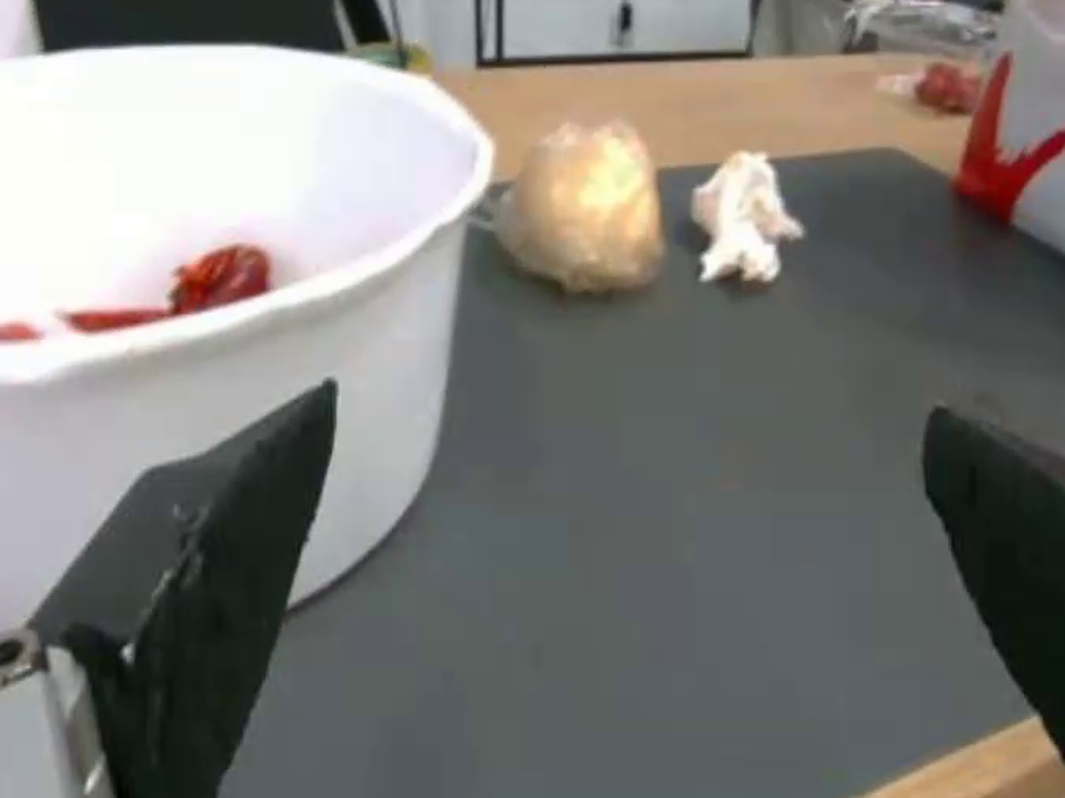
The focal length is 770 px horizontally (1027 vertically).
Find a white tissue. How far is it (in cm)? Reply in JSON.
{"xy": [740, 209], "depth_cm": 44.5}
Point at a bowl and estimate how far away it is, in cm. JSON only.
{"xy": [13, 188], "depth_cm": 30.9}
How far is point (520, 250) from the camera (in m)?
0.401
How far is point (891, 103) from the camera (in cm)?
76.1
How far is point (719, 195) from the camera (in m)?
0.448
